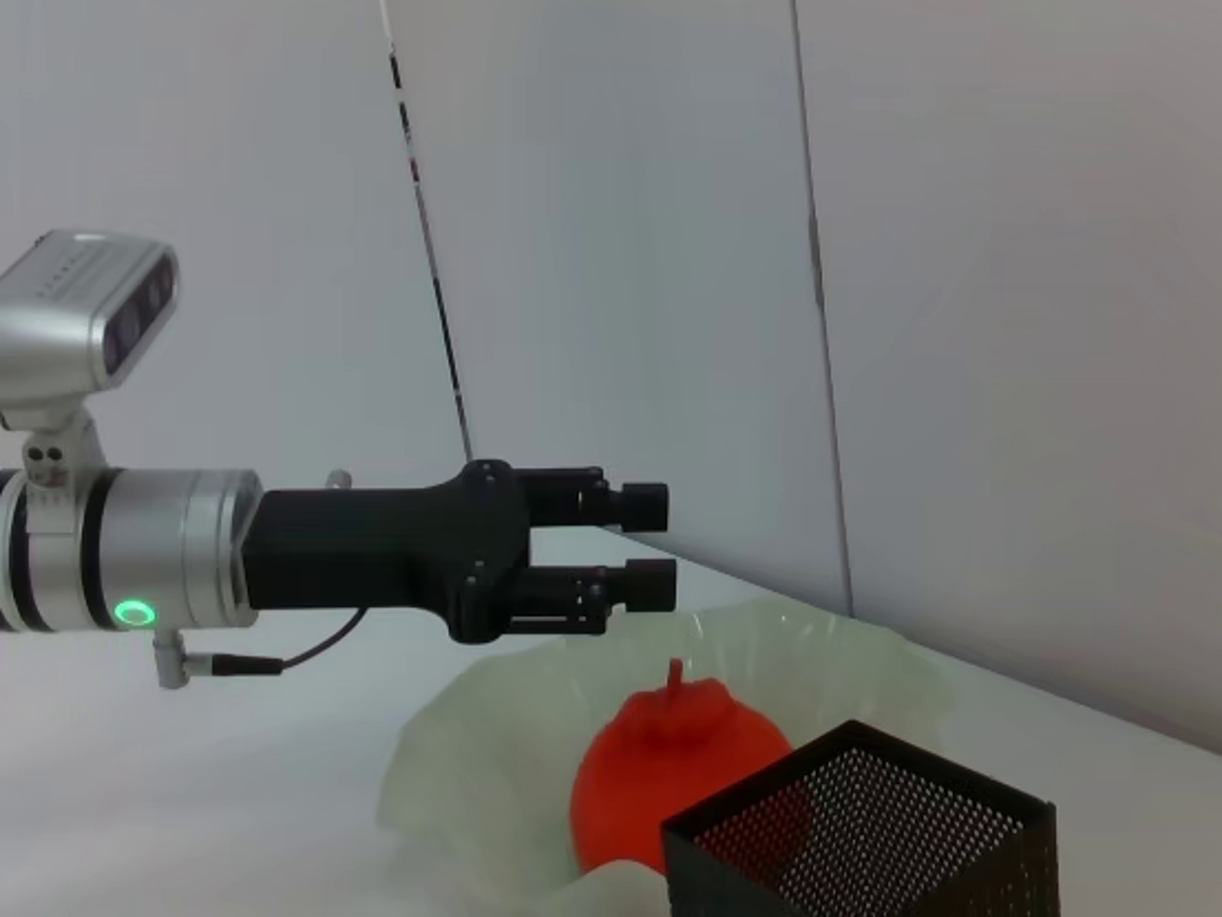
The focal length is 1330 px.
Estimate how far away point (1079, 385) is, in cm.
57.6
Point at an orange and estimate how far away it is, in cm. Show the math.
Location: (664, 770)
Endpoints: (577, 851), (736, 698)
Apparent size = sqrt((736 - 577)^2 + (851 - 698)^2) = 221 px
True size: about 8.0 cm
Depth = focal length * true size / apparent size = 1330 * 8.0 / 221 = 48.1 cm
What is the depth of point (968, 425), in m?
0.633
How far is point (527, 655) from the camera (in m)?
0.591
